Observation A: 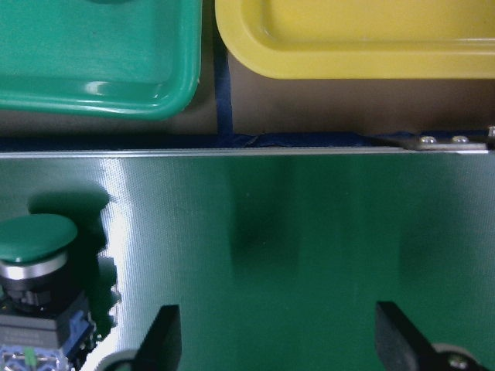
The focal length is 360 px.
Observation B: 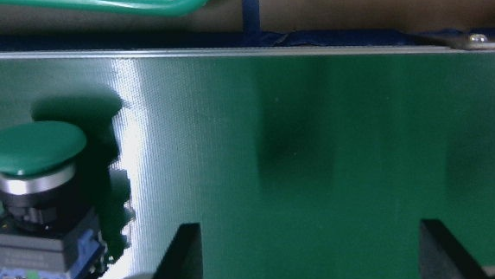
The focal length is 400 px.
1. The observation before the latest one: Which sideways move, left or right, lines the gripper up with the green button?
left
